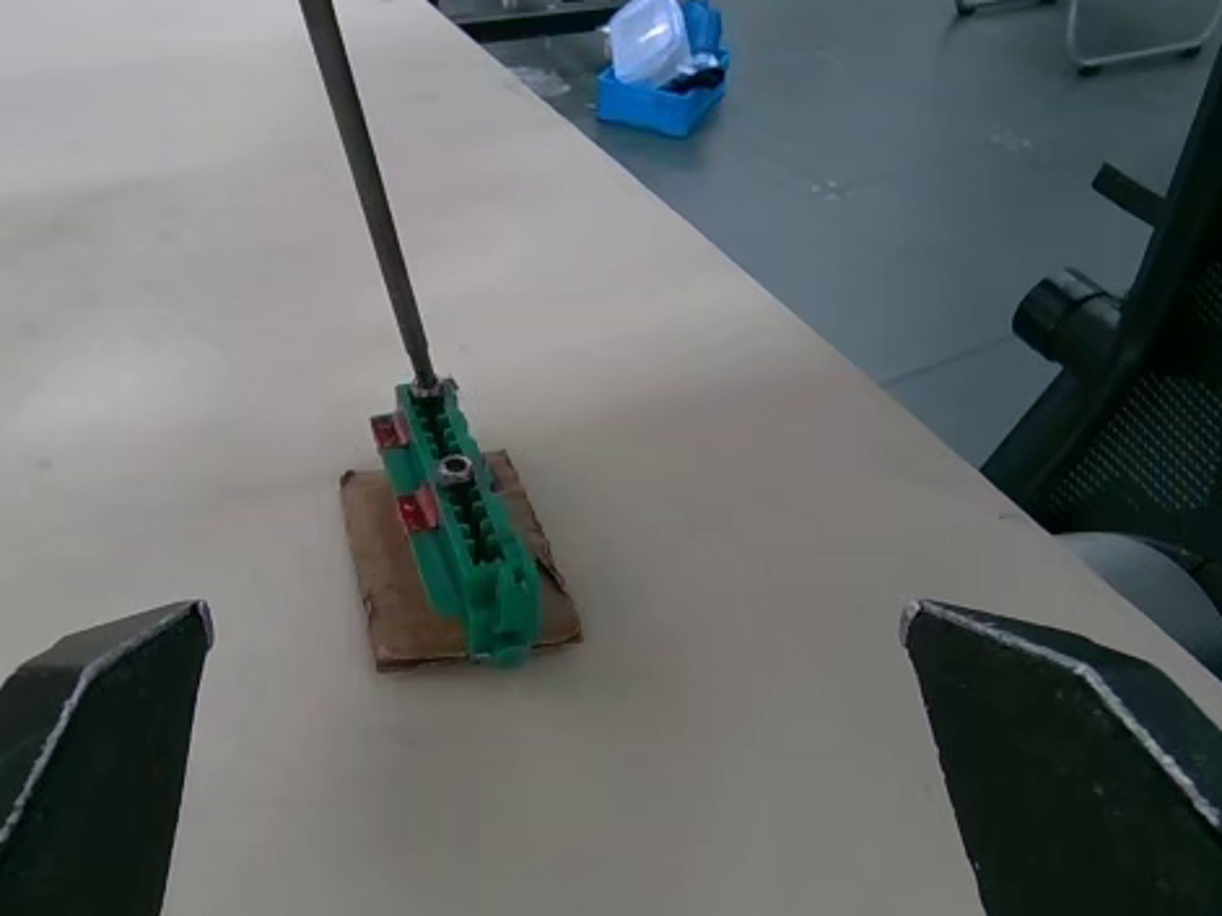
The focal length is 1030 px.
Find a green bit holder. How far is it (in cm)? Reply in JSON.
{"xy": [476, 566], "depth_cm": 13.2}
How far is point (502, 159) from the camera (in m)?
0.241
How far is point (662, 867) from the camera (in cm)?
11.8
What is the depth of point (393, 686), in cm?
13.6
